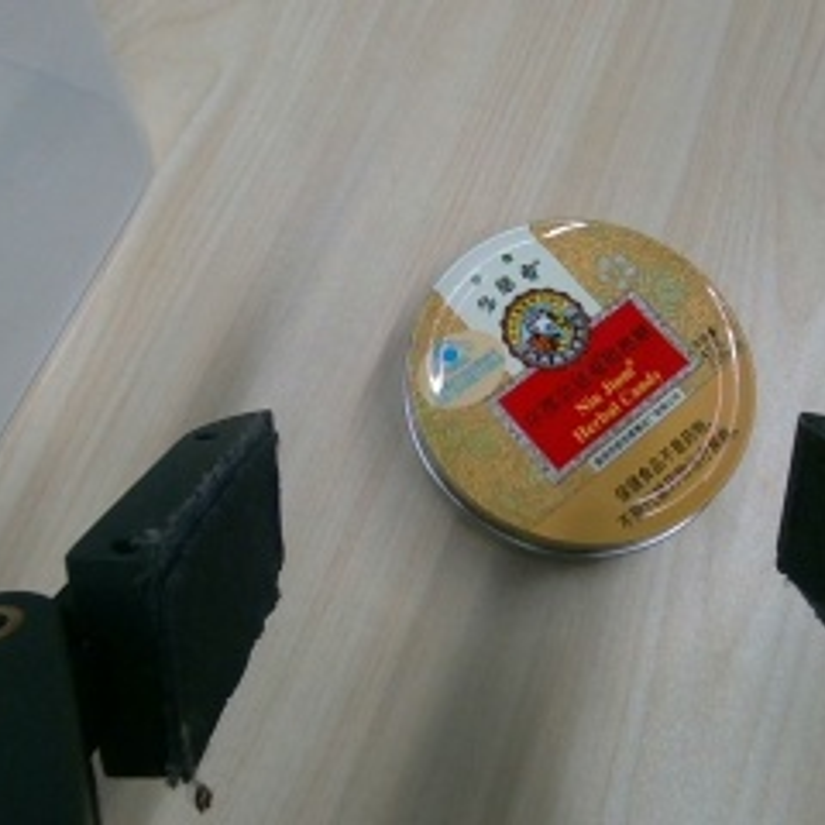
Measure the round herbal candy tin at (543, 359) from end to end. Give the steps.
Physical size ≈ 6.9 cm
Edges: (439, 281), (717, 490)
Apparent size = √((717 − 439)² + (490 − 281)²) = 348 px
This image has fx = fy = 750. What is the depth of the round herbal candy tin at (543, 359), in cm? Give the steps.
Distance = focal length × physical size ÷ apparent size = 750 × 6.9 ÷ 348 = 14.9 cm
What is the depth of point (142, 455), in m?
0.16
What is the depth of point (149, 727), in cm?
6.9
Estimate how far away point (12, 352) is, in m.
0.16
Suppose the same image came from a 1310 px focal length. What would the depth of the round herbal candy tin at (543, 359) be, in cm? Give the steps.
Distance = focal length × physical size ÷ apparent size = 1310 × 6.9 ÷ 348 = 26.0 cm
